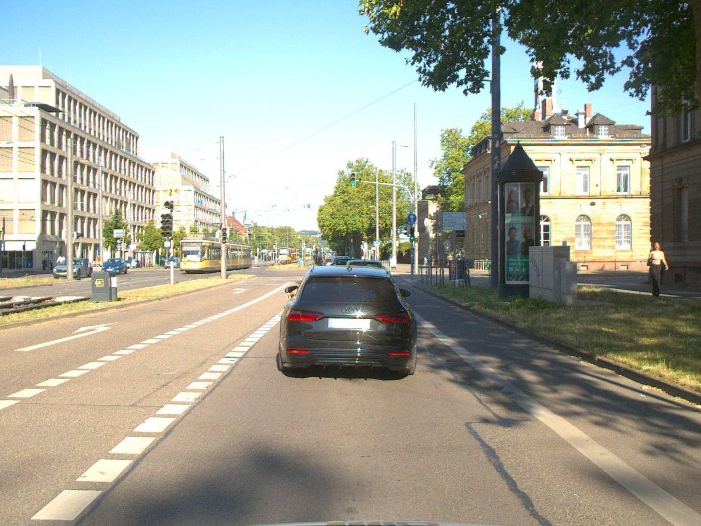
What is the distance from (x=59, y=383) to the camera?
8469 mm

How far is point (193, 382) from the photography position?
29.2ft

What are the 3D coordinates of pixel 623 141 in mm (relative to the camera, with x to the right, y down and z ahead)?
(22530, -9526, 58461)

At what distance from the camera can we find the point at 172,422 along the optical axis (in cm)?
661

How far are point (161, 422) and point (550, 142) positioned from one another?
2208 inches

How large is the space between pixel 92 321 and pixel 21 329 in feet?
6.55

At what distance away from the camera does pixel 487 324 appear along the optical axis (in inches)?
679

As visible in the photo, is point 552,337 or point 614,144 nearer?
point 552,337

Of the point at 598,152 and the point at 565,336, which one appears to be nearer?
the point at 565,336

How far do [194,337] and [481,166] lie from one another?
57.1 meters

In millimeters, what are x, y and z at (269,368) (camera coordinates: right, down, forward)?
(-1141, 1420, 9954)

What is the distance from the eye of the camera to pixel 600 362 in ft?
36.0

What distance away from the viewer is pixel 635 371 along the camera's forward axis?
972cm

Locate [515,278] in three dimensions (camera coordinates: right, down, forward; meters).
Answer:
(5.79, 0.50, 24.89)

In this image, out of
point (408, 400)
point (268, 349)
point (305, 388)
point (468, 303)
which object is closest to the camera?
point (408, 400)

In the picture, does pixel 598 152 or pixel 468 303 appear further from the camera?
pixel 598 152

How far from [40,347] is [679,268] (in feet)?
82.6

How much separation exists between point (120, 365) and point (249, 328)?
18.2 ft

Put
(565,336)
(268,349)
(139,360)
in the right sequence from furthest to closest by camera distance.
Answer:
1. (565,336)
2. (268,349)
3. (139,360)

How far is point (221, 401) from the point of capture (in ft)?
24.9

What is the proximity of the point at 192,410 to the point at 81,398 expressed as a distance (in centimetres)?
145

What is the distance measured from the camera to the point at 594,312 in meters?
17.0

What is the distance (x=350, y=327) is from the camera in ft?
28.9
